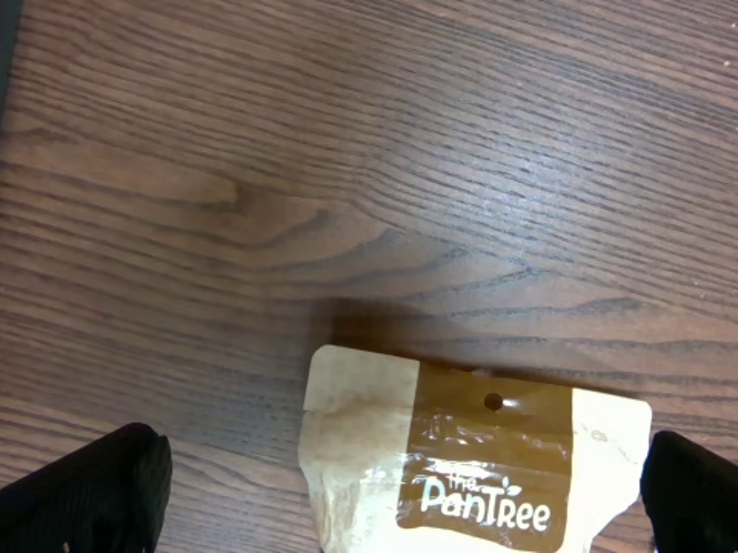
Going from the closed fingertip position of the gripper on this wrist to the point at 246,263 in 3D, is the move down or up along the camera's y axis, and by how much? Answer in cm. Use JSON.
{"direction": "up", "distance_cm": 4.0}

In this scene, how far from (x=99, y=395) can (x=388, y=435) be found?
135 mm

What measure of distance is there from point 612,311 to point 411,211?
0.336 ft

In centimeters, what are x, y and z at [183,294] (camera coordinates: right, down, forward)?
(-8.1, 0.8, 22.4)

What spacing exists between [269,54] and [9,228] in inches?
5.24

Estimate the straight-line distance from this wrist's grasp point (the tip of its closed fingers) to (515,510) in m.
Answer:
0.125

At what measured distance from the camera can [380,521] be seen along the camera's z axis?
19.2cm

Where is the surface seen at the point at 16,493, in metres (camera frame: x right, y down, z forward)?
(-0.047, 0.029, 0.069)

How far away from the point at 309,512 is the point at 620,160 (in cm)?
21.5

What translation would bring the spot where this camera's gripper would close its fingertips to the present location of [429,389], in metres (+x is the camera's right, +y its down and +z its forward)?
(0.020, 0.012, 0.105)

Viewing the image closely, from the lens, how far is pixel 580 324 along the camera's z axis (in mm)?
222

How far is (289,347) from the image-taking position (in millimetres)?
227

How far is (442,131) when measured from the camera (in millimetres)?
209

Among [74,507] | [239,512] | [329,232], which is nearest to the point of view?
[74,507]

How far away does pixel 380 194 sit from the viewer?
21.4cm

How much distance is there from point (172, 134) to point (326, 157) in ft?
0.211

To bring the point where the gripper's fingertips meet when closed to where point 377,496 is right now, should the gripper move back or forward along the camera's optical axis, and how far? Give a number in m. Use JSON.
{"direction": "forward", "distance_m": 0.096}

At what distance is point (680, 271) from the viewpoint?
21.6 centimetres

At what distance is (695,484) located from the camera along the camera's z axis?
0.077m

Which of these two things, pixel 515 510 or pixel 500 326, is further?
pixel 500 326

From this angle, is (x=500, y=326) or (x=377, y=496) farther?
(x=500, y=326)

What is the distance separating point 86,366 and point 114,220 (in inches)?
2.66

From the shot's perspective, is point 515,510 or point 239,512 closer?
point 515,510

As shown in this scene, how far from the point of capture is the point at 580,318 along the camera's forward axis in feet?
0.726

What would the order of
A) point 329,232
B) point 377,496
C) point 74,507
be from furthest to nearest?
point 329,232 → point 377,496 → point 74,507

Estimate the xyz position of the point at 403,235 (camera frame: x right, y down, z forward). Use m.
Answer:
(0.015, -0.018, 0.217)

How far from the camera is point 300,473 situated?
0.776 feet
